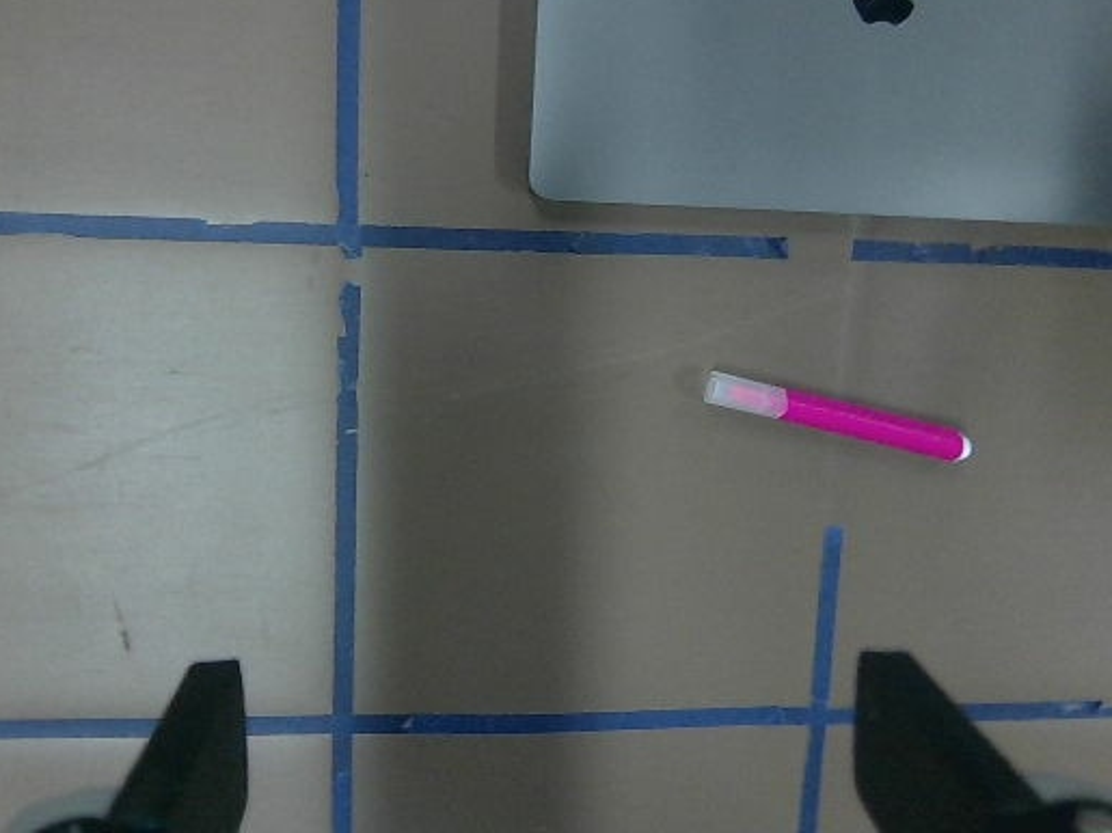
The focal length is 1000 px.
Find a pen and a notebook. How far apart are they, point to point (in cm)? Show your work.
Pen: at (834, 415), depth ~ 46.8 cm
Notebook: at (851, 5), depth ~ 44.6 cm
Offset in the image plane ~ 18.6 cm
Depth offset = 46.8 - 44.6 = 2.2 cm
Straight-line distance = sqrt(offset in the image plane**2 + depth offset**2) = sqrt(18.6**2 + 2.2**2) = 18.7 cm
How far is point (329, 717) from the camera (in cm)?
48.8
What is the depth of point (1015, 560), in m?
0.500
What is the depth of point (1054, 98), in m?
0.457
